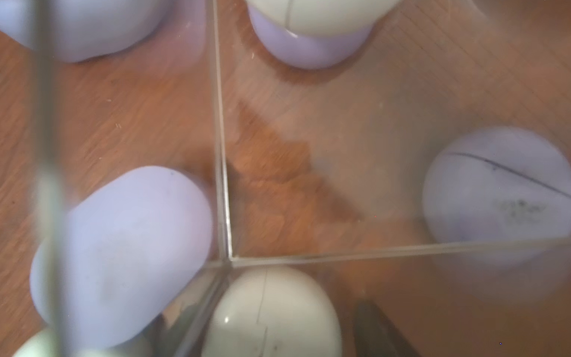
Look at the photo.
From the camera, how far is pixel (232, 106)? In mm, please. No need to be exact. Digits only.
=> 102
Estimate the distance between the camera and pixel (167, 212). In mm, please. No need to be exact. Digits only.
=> 77
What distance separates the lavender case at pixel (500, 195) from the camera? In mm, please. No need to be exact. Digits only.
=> 88
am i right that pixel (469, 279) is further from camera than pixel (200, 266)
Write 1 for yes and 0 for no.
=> 1
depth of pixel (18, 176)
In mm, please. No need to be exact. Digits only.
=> 95
